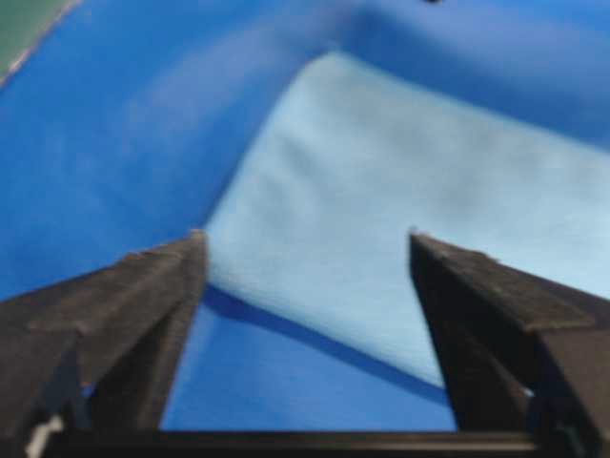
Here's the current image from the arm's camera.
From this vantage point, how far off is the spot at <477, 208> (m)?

0.280 m

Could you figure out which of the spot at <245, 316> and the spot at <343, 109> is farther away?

the spot at <343, 109>

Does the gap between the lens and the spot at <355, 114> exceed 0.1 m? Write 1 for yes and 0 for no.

1

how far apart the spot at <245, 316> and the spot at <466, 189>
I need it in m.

0.120 m

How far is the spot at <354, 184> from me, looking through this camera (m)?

0.293 m

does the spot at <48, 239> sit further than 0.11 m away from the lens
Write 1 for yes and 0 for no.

1

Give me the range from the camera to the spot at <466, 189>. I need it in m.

0.288 m

